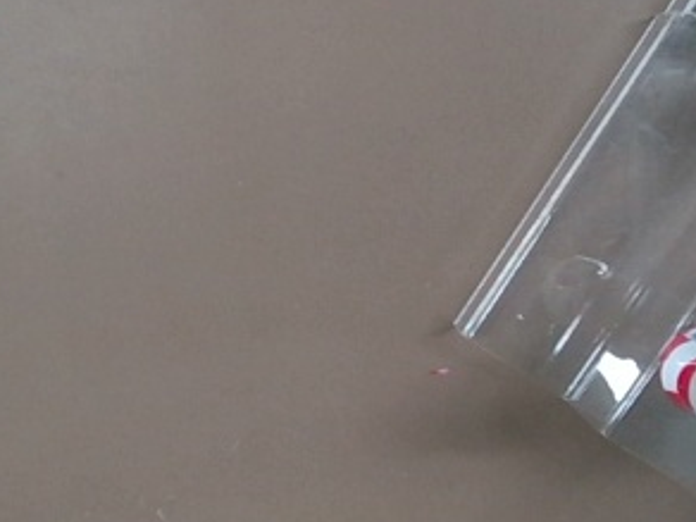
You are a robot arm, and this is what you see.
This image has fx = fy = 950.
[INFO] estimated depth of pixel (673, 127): 58.7 centimetres
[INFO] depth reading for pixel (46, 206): 58.4 centimetres
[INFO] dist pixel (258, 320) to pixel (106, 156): 14.2 centimetres
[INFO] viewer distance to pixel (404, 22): 57.6 centimetres
